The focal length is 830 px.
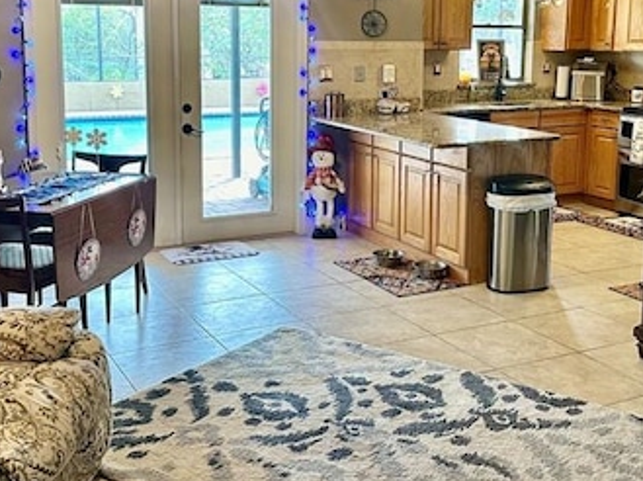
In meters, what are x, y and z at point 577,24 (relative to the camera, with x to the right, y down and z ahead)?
(2.54, -2.14, 7.91)

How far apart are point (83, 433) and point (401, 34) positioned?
4796mm

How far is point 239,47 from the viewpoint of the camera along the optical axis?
615 centimetres

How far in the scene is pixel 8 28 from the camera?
533 centimetres

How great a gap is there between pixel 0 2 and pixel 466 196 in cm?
323

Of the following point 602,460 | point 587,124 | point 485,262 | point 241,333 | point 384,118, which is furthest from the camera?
point 587,124

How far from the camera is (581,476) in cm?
311

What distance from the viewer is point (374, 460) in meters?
3.26

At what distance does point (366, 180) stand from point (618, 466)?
3.58 metres

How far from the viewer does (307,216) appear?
6710 millimetres

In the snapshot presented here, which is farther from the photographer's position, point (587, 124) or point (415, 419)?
point (587, 124)

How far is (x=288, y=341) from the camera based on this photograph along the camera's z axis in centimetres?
444

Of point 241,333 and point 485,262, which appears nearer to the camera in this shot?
point 241,333

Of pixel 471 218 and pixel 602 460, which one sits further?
pixel 471 218

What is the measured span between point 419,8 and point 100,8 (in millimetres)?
2618

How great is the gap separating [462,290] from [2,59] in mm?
3310

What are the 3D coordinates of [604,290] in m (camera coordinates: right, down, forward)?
(1.84, 0.32, 5.35)

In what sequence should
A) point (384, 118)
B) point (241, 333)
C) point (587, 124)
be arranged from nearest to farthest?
point (241, 333), point (384, 118), point (587, 124)

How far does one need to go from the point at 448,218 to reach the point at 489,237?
0.30 meters

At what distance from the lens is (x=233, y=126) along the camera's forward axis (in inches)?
248

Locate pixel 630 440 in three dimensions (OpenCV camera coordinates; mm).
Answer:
(1246, 800, 3368)

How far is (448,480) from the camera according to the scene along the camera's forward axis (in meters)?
3.12

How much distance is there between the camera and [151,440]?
11.2 feet
